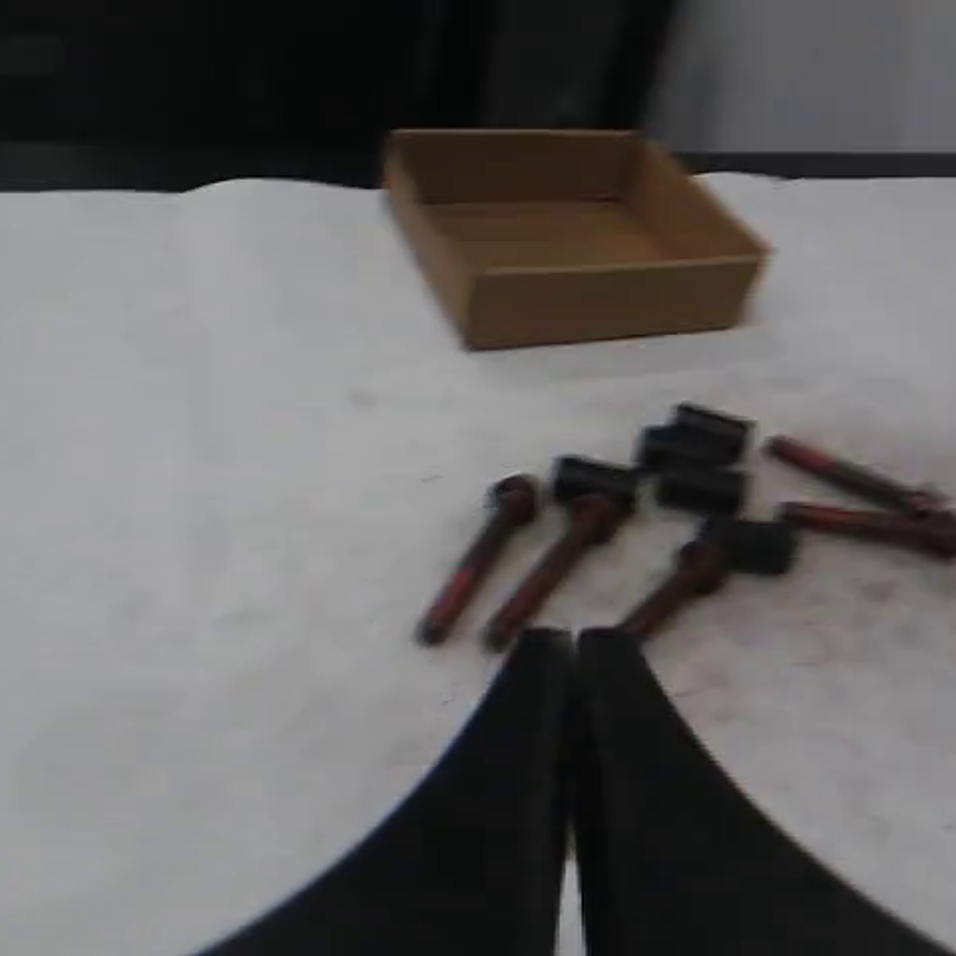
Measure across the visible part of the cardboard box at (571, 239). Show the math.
Physical size ≈ 17.3 cm
Edge pixels: (409, 239), (757, 239)
Apparent size = 757 - 409 = 348 px
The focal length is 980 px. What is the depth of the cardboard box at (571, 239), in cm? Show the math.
Distance = focal length * physical size / apparent size = 980 * 17.3 / 348 = 48.7 cm
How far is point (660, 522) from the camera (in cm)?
35.9
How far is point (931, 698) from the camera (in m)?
0.31
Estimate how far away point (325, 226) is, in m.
0.50
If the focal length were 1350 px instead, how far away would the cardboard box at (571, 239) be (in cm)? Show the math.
Distance = focal length * physical size / apparent size = 1350 * 17.3 / 348 = 67.1 cm
